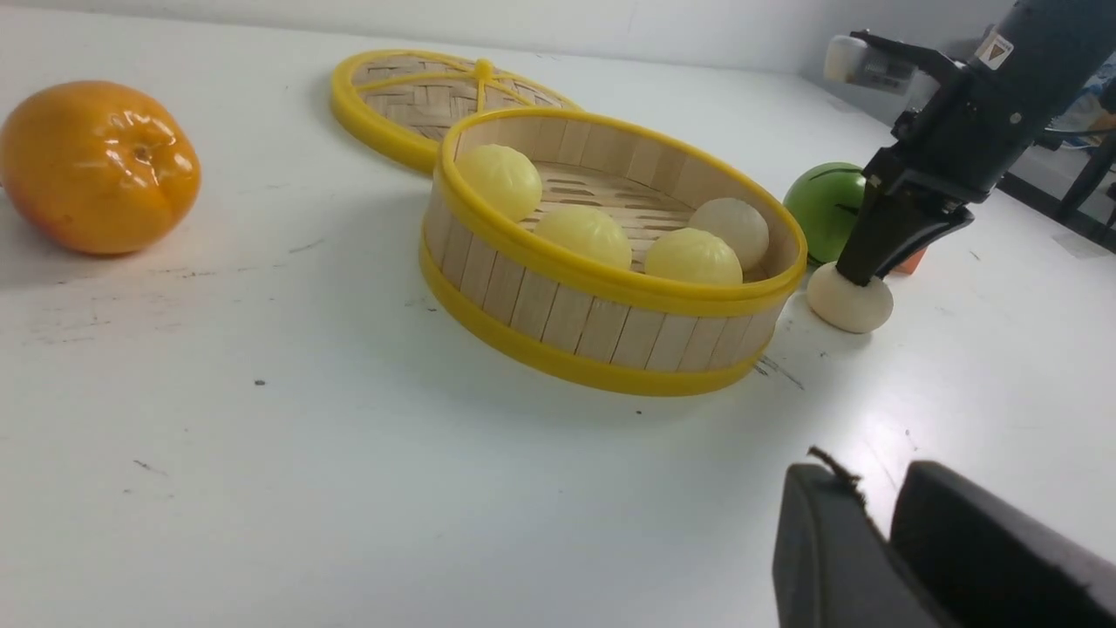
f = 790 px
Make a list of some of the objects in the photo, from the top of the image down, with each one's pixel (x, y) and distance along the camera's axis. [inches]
- bamboo steamer lid: [401, 105], 22.7 in
- orange pumpkin: [99, 167], 13.5 in
- bamboo steamer basket: [551, 310], 15.2 in

